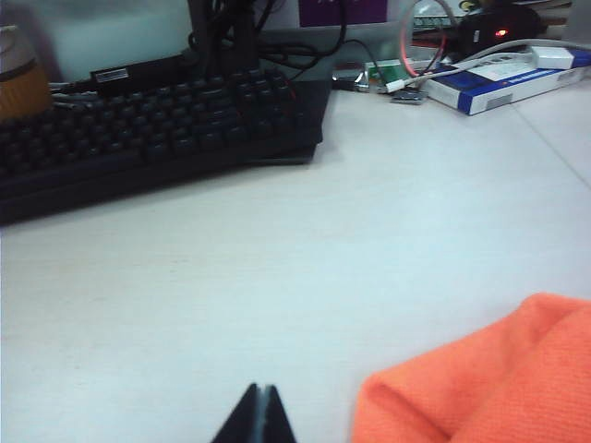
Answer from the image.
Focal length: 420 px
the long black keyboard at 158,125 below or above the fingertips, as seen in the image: above
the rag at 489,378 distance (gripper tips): 6.1 inches
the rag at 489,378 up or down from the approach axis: down
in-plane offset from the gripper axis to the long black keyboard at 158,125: left by 5.3 inches, down by 1.4 inches
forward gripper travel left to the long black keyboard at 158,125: 13.2 inches
